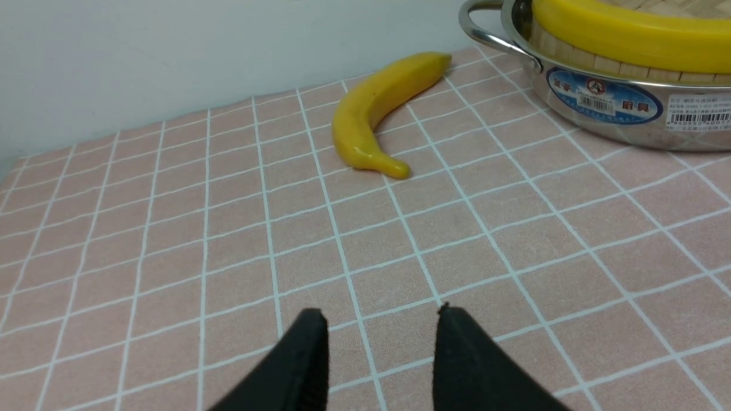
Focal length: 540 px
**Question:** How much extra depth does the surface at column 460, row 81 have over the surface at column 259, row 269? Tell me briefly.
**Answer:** Depth difference is 5.9 inches.

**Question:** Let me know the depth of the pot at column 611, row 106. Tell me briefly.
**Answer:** Estimated at 13.7 inches.

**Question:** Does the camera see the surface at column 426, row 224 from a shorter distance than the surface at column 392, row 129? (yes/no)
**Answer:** Yes

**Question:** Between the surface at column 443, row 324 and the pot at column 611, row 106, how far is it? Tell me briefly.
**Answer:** About 11.6 inches apart.

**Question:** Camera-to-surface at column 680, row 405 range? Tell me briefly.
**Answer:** Its depth is about 9.3 inches.

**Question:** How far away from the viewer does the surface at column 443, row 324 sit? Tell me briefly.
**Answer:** Somewhere near 4.2 inches.

